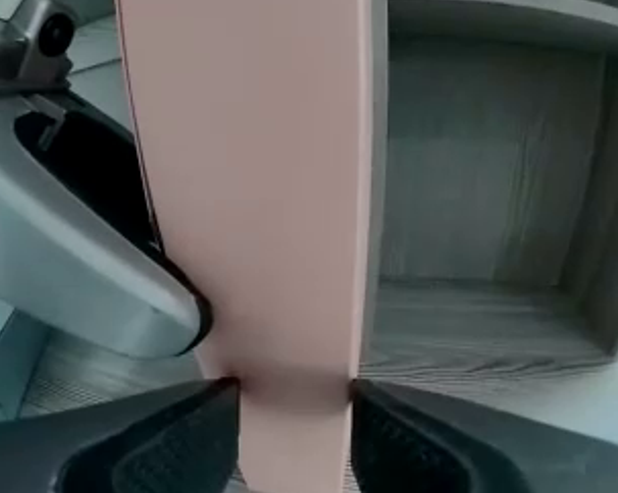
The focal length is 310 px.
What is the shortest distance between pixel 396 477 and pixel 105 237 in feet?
0.323

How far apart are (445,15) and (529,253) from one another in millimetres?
284

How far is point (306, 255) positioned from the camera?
0.079 m

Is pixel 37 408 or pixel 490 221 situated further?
pixel 490 221

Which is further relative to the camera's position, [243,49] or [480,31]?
[480,31]

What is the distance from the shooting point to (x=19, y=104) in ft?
0.226

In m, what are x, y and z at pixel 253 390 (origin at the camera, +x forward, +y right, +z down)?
(0.106, -0.020, 0.052)

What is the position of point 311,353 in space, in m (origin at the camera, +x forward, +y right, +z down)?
(0.096, 0.001, 0.034)

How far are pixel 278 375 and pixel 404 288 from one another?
0.280 meters

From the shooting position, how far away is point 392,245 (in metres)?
0.351

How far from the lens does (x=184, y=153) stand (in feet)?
0.232

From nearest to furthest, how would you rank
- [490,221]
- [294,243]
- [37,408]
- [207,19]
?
1. [207,19]
2. [294,243]
3. [37,408]
4. [490,221]

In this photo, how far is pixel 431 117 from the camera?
279mm

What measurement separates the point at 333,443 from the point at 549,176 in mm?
337

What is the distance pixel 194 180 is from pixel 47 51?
0.299ft

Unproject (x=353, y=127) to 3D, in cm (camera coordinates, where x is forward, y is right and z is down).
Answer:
(6.3, 1.0, -2.6)

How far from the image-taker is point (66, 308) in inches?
2.46

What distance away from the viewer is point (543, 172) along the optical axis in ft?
0.917

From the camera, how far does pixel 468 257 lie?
341 mm

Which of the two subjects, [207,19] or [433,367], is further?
[433,367]

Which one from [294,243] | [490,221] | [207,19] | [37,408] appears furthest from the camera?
[490,221]

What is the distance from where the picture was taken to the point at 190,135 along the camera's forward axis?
68 millimetres

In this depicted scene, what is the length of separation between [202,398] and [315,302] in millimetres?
45
